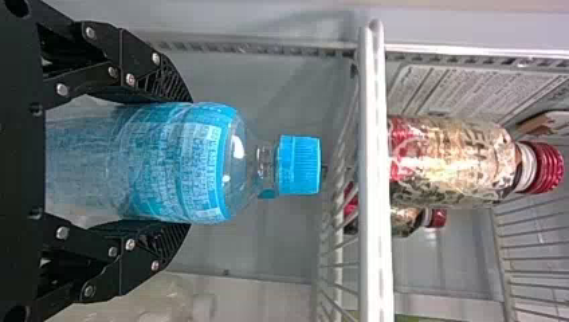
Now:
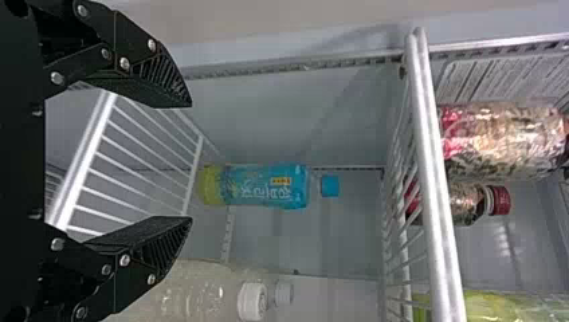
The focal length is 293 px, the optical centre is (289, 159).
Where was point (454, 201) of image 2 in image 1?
[394, 214]
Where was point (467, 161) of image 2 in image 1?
[414, 187]
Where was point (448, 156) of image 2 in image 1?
[395, 179]
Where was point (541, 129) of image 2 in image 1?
[494, 157]
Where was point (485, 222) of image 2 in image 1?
[419, 227]
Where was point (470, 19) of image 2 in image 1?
[433, 19]
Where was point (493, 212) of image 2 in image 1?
[429, 225]
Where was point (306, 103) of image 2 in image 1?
[244, 92]
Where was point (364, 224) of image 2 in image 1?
[302, 224]
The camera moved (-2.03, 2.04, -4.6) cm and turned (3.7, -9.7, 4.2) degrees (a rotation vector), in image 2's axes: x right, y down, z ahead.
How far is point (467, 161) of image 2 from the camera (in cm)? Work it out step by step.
Same point in image 1: (414, 187)
Lens distortion: small
With the camera's turn undone = (414, 187) rotated by (-3.7, 9.7, -4.2) degrees = (482, 198)
Parallax in y = 198 - 161 = 37 px
Pixels from centre = 198 - 159 = 39 px
Depth = (focal length × move down - pixels from centre × move ahead) / parallax = (293 × 2.04 - 39 × (-4.6)) / 37 = (597.72 - (-179.4)) / 37 = 777.12 / 37 = 21.0 cm
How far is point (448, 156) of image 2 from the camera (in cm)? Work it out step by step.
Same point in image 1: (395, 179)
Lens distortion: small
With the camera's turn undone = (395, 179) rotated by (-3.7, 9.7, -4.2) degrees = (458, 190)
Parallax in y = 190 - 156 = 34 px
Pixels from centre = 190 - 159 = 31 px
Depth = (focal length × move down - pixels from centre × move ahead) / parallax = (293 × 2.04 - 31 × (-4.6)) / 34 = (597.72 - (-142.6)) / 34 = 740.32 / 34 = 21.8 cm
